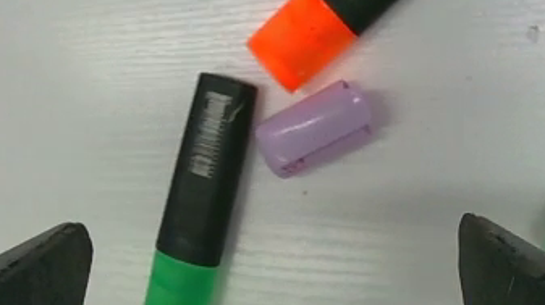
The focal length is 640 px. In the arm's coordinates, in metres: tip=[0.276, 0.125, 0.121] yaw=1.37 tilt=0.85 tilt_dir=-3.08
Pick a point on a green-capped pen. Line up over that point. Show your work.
Green-capped pen: pixel (191, 204)
Going straight down, the gripper lands at: (354, 185)
Gap right in the image ≈ -0.060 m
Gap up in the image ≈ -0.006 m
Image right, in the arm's axes = (cos(yaw), sin(yaw)) = (cos(1.37), sin(1.37)) = (0.199, 0.980)
Image up, in the arm's axes = (-sin(yaw), cos(yaw)) = (-0.980, 0.199)
Move = gap right · image right + gap up · image up = -0.060 · (0.199, 0.980) + (-0.006) · (-0.980, 0.199) = (-0.006, -0.060) m
Goal = tip + move = (0.276, 0.125) + (-0.006, -0.060) = (0.270, 0.065) m
Length of the move = √((-0.006)² + (-0.060)²) = 0.060 m
Lined up to begin with (within 0.02 m)? 0.060 ≥ 0.02, so no
